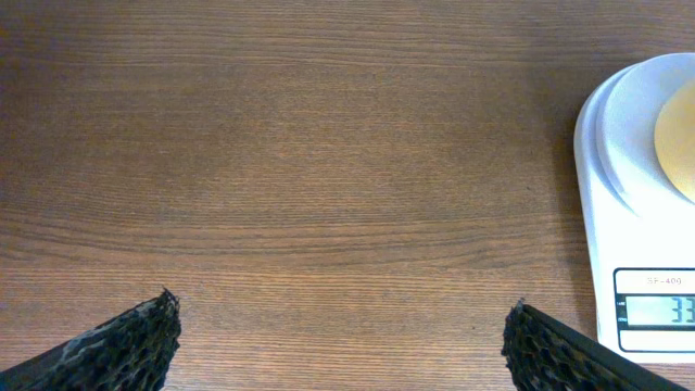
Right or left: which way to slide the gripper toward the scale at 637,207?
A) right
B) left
A
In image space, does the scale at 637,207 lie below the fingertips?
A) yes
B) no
B
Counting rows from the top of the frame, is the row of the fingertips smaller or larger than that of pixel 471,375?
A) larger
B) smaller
B
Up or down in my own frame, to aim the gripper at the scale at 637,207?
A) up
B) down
B
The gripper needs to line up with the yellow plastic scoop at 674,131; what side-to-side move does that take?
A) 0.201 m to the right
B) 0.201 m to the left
A
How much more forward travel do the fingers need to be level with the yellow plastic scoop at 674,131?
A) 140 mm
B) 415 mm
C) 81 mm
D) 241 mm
A
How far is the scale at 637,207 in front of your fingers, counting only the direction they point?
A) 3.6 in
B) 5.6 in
B
